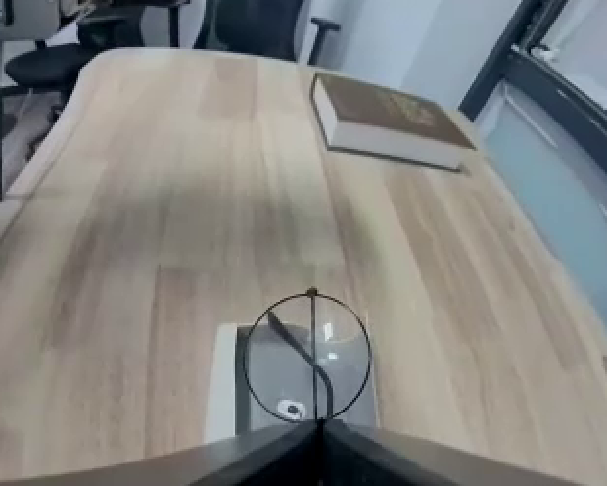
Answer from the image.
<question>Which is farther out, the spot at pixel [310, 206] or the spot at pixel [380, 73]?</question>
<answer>The spot at pixel [380, 73].</answer>
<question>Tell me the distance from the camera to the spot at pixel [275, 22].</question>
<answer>Close to 114 cm.</answer>
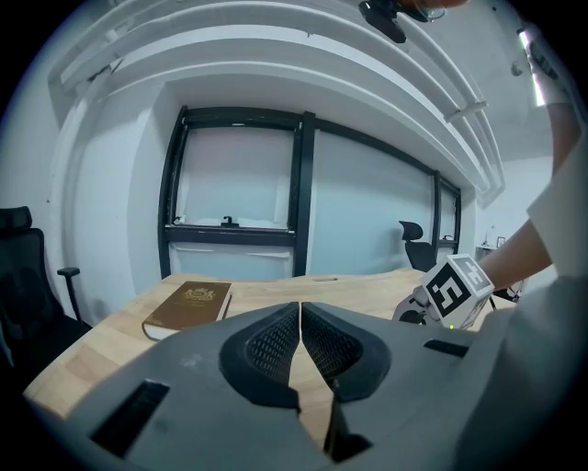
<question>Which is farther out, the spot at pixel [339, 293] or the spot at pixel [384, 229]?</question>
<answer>The spot at pixel [384, 229].</answer>
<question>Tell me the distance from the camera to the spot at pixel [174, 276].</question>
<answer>Close to 45 cm.</answer>
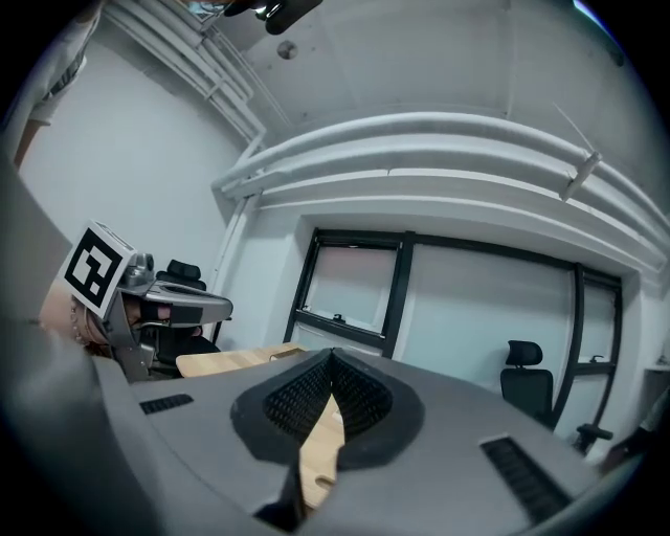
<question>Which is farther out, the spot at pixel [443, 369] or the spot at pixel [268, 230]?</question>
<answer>The spot at pixel [268, 230].</answer>
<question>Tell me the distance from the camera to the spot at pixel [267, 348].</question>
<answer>Close to 81 cm.</answer>
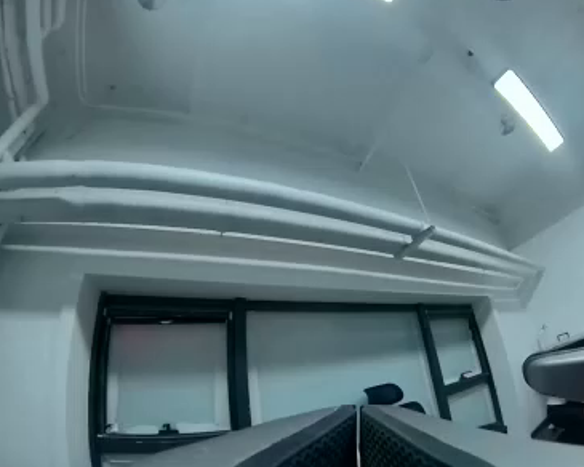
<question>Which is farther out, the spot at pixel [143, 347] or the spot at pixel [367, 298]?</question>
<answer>The spot at pixel [367, 298].</answer>
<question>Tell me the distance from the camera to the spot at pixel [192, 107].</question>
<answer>Close to 192 cm.</answer>
